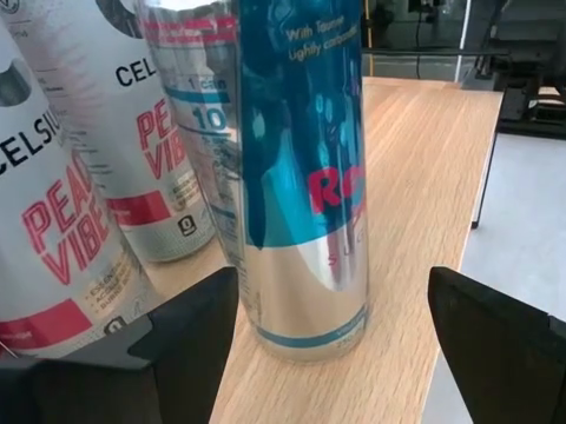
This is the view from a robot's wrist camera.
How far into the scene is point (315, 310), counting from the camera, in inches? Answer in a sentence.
Looking through the camera, point (315, 310) is about 5.0 inches away.

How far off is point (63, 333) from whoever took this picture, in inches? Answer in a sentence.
The z-distance from the camera to point (63, 333) is 5.4 inches.

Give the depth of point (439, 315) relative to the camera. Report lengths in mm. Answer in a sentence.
From the viewpoint of this photo, point (439, 315) is 97 millimetres away.

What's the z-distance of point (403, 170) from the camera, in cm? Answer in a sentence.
Along the camera's viewing axis, point (403, 170) is 24.0 centimetres out.

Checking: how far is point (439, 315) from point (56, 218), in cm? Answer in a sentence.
distance from point (439, 315) to point (56, 218) is roughly 11.8 centimetres

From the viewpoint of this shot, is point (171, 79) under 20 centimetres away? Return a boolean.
True

